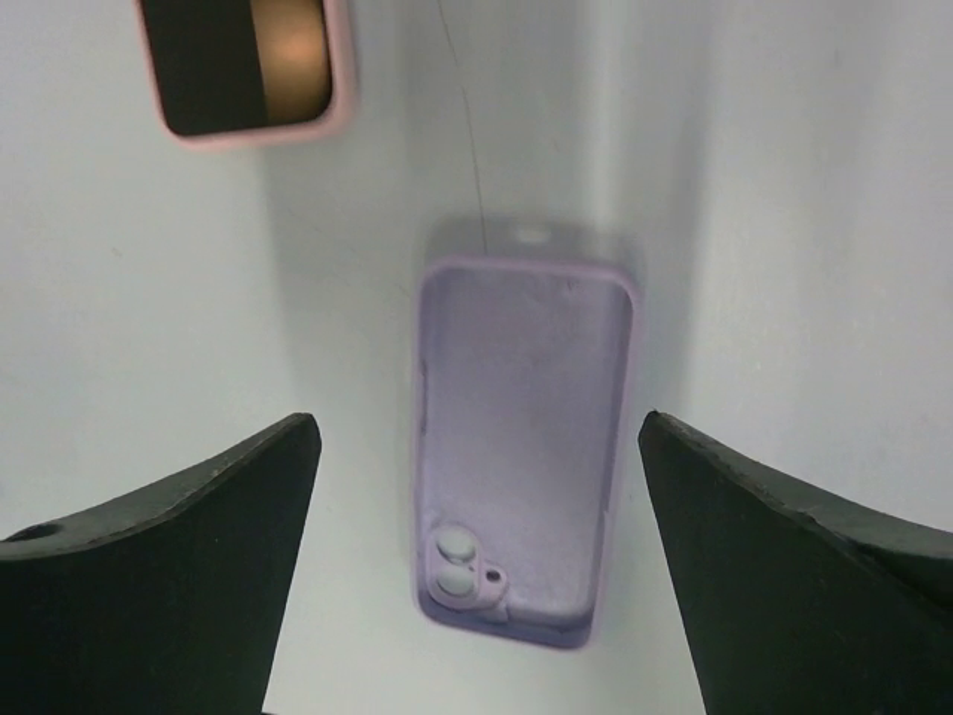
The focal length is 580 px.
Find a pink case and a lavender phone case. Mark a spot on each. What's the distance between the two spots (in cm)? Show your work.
Pink case: at (343, 105), depth ≈ 18.5 cm
Lavender phone case: at (524, 349), depth ≈ 20.3 cm
Gap across the image ≈ 9.8 cm
Depth gap = 20.3 - 18.5 = 1.8 cm
Straight-line distance = √(gap across the image² + depth gap²) = √(9.8² + 1.8²) = 10.0 cm
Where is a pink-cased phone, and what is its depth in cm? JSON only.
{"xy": [246, 70], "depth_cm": 18.8}
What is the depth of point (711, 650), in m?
0.11
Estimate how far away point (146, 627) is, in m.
0.07
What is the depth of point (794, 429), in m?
0.19
